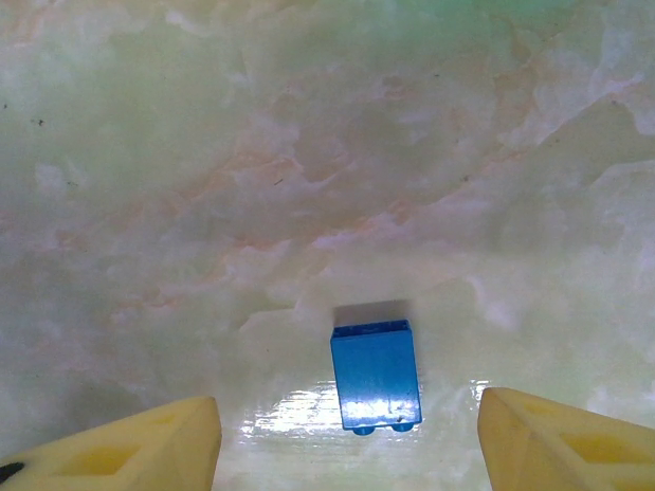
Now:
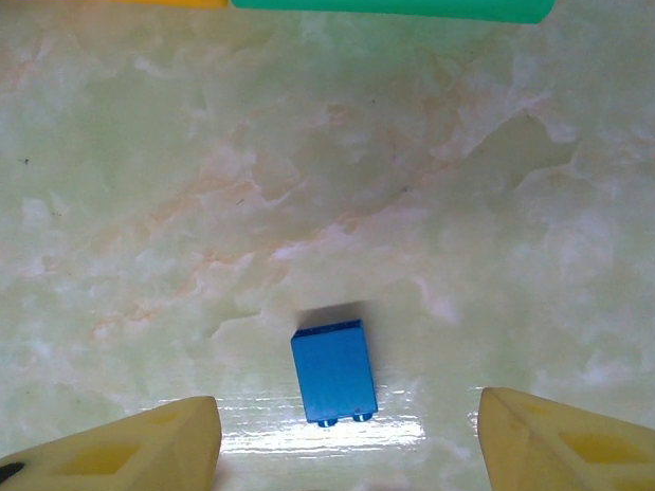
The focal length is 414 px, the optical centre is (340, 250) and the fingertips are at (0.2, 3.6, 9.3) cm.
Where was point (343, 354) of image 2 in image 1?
[387, 358]
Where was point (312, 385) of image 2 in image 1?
[351, 389]
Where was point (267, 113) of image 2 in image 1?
[314, 83]
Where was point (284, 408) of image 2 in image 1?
[316, 411]
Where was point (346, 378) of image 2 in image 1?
[388, 384]
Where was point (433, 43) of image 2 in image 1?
[511, 11]
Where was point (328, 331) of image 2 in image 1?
[372, 332]
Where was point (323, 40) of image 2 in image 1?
[384, 1]
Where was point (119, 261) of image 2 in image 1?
[140, 240]
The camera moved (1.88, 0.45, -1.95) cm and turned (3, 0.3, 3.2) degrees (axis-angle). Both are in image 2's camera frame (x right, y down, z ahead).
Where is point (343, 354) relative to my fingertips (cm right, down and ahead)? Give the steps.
Match in image 1: (387, 358)
Lens distortion: small
With the camera's turn undone = (387, 358) rotated by (-3, -0.3, -3.2) degrees = (392, 379)
Disparity in x = 392 - 343 = 49 px
Pixels from centre = 392 - 340 = 52 px
Depth = (focal length × move right - pixels from centre × move ahead) / disparity = (414 × 1.88 - 52 × (-1.95)) / 49 = (778.32 - (-101.4)) / 49 = 879.72 / 49 = 18.0 cm
Right of the camera = (x - centre x) × depth / focal length = (343 - 340) × 18.0 / 414 = 0.1 cm
Down from the camera = (y - centre y) × depth / focal length = (354 - 250) × 18.0 / 414 = 4.5 cm
From the fingertips = (right, down, depth) - fingertips = (0.1, 4.5, 18.0) - (0.2, 3.6, 9.3) = (-0.1, 0.9, 8.7) cm
If I closed now, would that point be between the fingertips? no
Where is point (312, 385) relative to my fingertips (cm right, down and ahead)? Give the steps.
Match in image 1: (351, 389)
Lens distortion: small
With the camera's turn undone = (351, 389) rotated by (-3, -0.3, -3.2) degrees = (358, 413)
Disparity in x = 358 - 312 = 46 px
Pixels from centre = 358 - 340 = 18 px
Depth = (focal length × move right - pixels from centre × move ahead) / disparity = (414 × 1.88 - 18 × (-1.95)) / 46 = (778.32 - (-35.1)) / 46 = 813.42 / 46 = 17.7 cm
Right of the camera = (x - centre x) × depth / focal length = (312 - 340) × 17.7 / 414 = -1.2 cm
Down from the camera = (y - centre y) × depth / focal length = (385 - 250) × 17.7 / 414 = 5.8 cm
From the fingertips = (right, down, depth) - fingertips = (-1.2, 5.8, 17.7) - (0.2, 3.6, 9.3) = (-1.4, 2.2, 8.4) cm
If I closed now, would that point be between the fingertips? no
